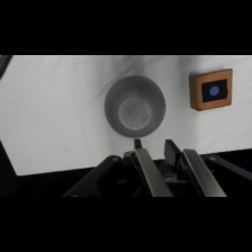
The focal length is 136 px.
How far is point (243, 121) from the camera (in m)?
0.403
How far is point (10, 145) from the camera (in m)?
0.439
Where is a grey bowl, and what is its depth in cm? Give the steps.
Position in the image: (135, 107)
Edges: (114, 86), (157, 129)
Span in pixels = √((157 − 114)² + (129 − 86)²) = 61 px
True span ≈ 16.4 cm
Depth = focal length × true span / span in pixels = 136 × 16.4 / 61 = 36.6 cm
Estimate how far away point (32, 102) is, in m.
0.392
